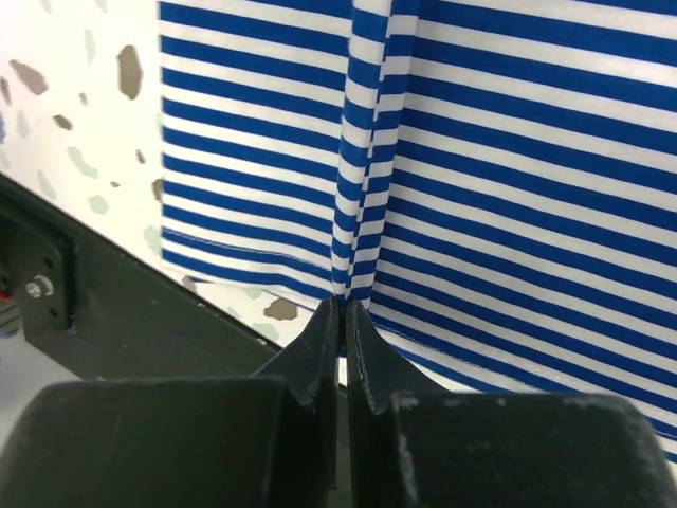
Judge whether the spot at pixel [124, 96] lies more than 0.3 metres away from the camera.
No
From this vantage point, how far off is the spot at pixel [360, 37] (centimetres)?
11 centimetres
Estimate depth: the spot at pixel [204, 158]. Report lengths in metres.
0.16 metres
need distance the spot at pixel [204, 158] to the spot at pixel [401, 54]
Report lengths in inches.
3 inches
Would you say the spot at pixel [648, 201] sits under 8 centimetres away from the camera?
No
